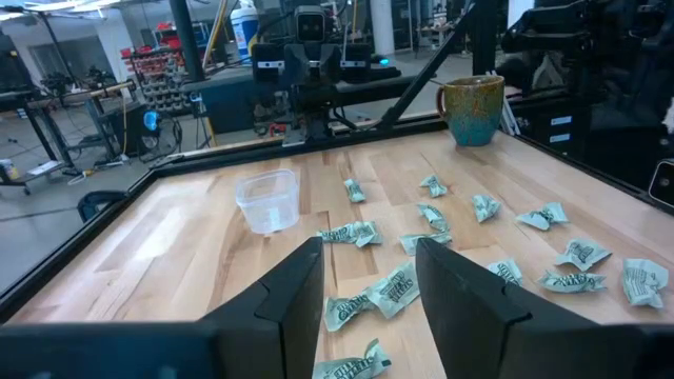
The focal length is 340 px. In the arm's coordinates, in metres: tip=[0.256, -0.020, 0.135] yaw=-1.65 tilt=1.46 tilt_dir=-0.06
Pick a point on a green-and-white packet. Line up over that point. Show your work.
Green-and-white packet: at (645, 274)
Spot straight below the gripper: below the image
Error right in the image ≈ 0.230 m
Error up in the image ≈ 0.140 m
Image right, in the arm's axes = (cos(yaw), sin(yaw)) = (cos(-1.65), sin(-1.65)) = (-0.079, -0.997)
Image up, in the arm's axes = (-sin(yaw), cos(yaw)) = (0.997, -0.079)
Move = error right · image right + error up · image up = 0.230 · (-0.079, -0.997) + 0.140 · (0.997, -0.079) = (0.121, -0.240) m
New position = tip + move = (0.256, -0.020) + (0.121, -0.240) = (0.377, -0.260) m
Length of the move = √(0.121² + (-0.240)²) = 0.269 m
Lined up to begin with (within 0.02 m)? 0.269 ≥ 0.02, so no
